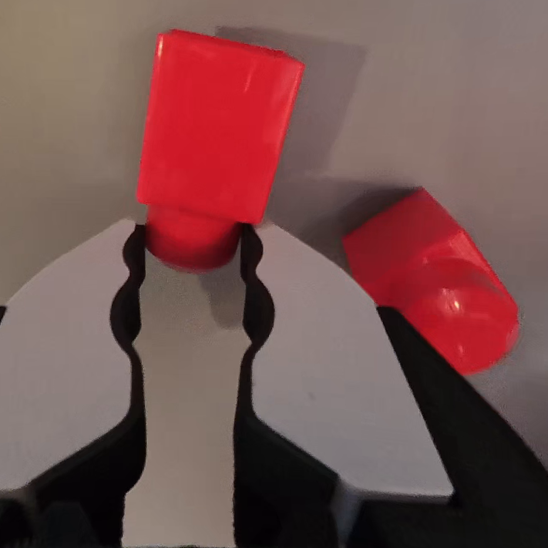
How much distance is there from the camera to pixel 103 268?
3.92 inches

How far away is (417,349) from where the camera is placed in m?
0.090

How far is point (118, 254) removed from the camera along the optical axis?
10.5 cm

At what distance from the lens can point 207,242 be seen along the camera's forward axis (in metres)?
0.120

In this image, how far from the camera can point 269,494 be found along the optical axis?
0.074 meters

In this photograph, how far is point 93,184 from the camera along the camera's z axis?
0.162 m

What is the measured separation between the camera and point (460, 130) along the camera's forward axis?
0.514 ft

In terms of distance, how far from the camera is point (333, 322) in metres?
0.093

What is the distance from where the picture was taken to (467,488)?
0.069 metres
